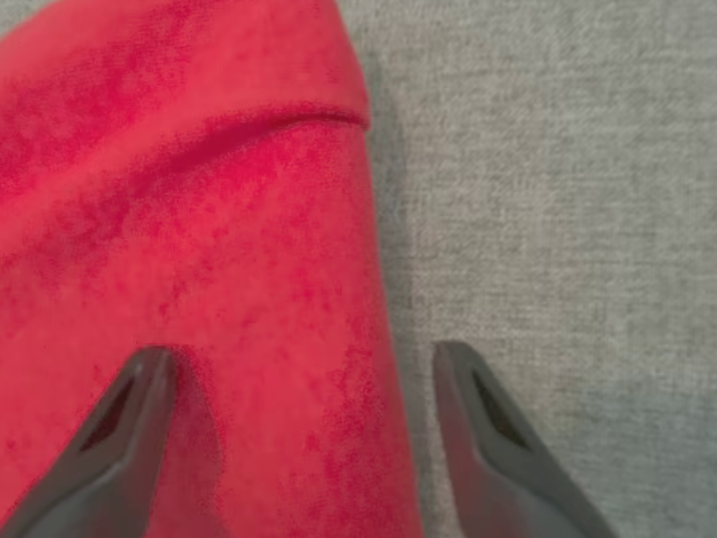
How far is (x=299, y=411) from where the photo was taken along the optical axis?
0.109m

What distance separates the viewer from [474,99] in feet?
0.422

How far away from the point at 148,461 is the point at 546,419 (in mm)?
67

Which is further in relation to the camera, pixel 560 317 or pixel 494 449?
pixel 560 317

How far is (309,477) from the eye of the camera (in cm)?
10.9

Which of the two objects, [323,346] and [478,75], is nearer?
[323,346]

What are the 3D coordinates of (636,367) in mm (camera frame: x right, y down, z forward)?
(45, 17, 114)

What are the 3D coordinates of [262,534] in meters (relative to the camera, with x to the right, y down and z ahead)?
(-0.017, 0.046, 0.110)

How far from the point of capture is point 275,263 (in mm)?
108

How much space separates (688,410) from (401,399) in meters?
0.046

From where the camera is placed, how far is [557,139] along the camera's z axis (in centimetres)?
12.4

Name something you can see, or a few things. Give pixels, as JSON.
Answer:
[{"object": "red garment", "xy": [23, 271]}]

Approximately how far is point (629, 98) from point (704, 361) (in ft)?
0.153

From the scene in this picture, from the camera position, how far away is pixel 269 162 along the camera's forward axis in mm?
108

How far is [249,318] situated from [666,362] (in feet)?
0.226

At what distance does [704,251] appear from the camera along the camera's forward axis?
11.5 centimetres

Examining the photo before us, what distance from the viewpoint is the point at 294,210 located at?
10.7 centimetres

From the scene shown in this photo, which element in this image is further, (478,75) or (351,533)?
(478,75)
